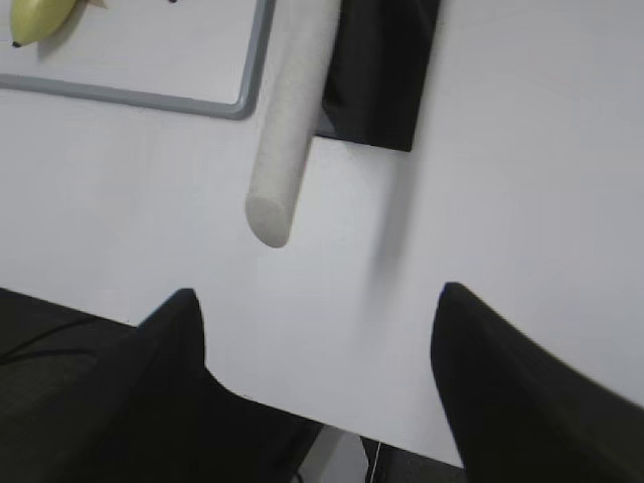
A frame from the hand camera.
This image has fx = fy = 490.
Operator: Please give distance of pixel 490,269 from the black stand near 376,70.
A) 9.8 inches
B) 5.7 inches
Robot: B)
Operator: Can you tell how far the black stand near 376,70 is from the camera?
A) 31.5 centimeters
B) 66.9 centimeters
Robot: A)
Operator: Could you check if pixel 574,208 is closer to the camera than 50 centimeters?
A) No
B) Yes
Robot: B)
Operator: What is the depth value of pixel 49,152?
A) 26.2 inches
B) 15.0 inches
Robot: B)
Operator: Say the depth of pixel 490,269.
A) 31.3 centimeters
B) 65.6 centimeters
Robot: A)
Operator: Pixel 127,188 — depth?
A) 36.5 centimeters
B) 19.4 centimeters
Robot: A)
